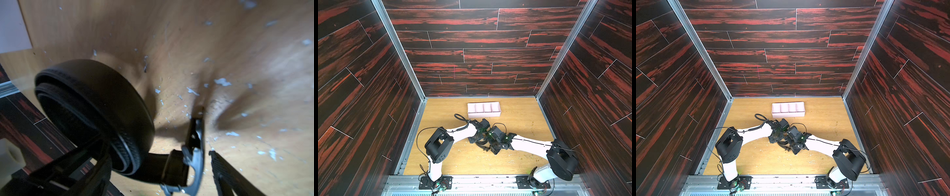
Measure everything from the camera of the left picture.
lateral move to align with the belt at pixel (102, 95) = left by 0.038 metres
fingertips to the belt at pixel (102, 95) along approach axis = 0.005 metres
